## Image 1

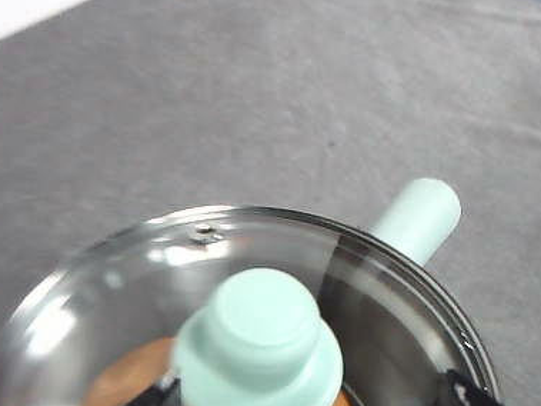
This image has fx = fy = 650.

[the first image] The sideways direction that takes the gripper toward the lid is left.
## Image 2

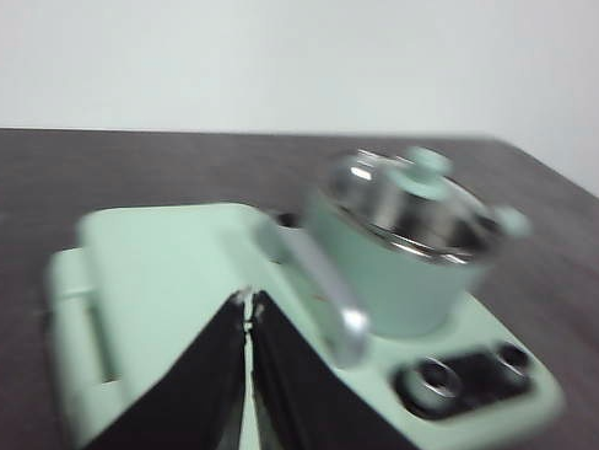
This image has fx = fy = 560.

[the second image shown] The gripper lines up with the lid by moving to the right.
